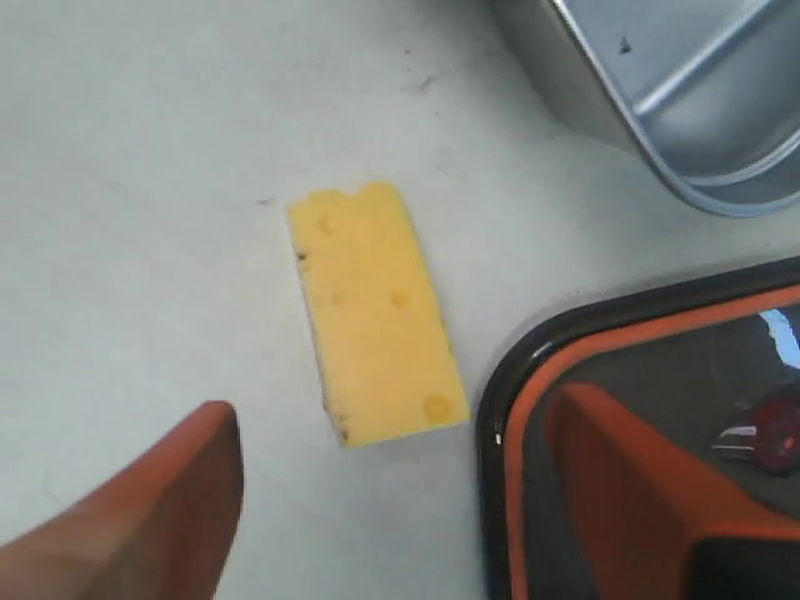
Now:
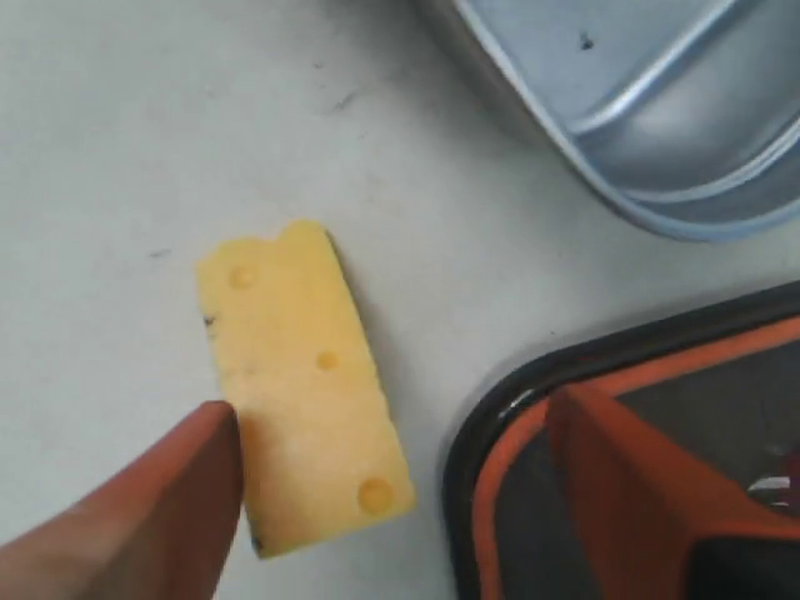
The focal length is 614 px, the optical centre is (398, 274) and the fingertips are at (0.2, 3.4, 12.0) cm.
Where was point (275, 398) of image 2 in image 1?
[356, 324]
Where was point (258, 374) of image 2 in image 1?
[342, 304]
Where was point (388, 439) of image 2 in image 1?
[448, 367]
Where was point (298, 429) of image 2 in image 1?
[374, 351]
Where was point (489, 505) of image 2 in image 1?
[519, 432]
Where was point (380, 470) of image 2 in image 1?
[442, 390]
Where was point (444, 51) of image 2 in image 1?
[509, 45]
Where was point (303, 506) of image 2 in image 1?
[378, 411]
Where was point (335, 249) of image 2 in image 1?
[406, 208]
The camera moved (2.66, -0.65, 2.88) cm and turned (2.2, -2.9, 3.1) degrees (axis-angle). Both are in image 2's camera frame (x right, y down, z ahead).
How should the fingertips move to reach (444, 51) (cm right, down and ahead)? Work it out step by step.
Same point in image 1: (509, 45)
Lens distortion: small
With the camera's turn undone = (509, 45) rotated by (-2.2, 2.9, -3.1) degrees = (528, 63)
Shift in x = 528 − 444 = 84 px
Pixels from centre = 528 − 398 = 130 px
Depth = (focal length × move right − pixels from centre × move ahead) / shift = (614 × 2.66 − 130 × 2.88) / 84 = (1633.24 − 374.4) / 84 = 1258.84 / 84 = 15.0 cm
Right of the camera = (x − centre x) × depth / focal length = (444 − 398) × 15.0 / 614 = 1.1 cm
Down from the camera = (y − centre y) × depth / focal length = (51 − 274) × 15.0 / 614 = -5.4 cm
From the fingertips = (right, down, depth) − fingertips = (1.1, -5.4, 15.0) − (0.2, 3.4, 12.0) = (0.9, -8.8, 3.0) cm
Would closing now pinch that exact spot? no
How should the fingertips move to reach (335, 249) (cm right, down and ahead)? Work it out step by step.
Same point in image 1: (406, 208)
Lens distortion: small
With the camera's turn undone = (406, 208) rotated by (-2.2, 2.9, -3.1) degrees = (434, 230)
Shift in x = 434 − 335 = 99 px
Pixels from centre = 434 − 398 = 36 px
Depth = (focal length × move right − pixels from centre × move ahead) / shift = (614 × 2.66 − 36 × 2.88) / 99 = (1633.24 − 103.68) / 99 = 1529.56 / 99 = 15.5 cm
Right of the camera = (x − centre x) × depth / focal length = (335 − 398) × 15.5 / 614 = -1.6 cm
Down from the camera = (y − centre y) × depth / focal length = (249 − 274) × 15.5 / 614 = -0.6 cm
From the fingertips = (right, down, depth) − fingertips = (-1.6, -0.6, 15.5) − (0.2, 3.4, 12.0) = (-1.8, -4.0, 3.5) cm
Would closing now pinch that exact spot? no
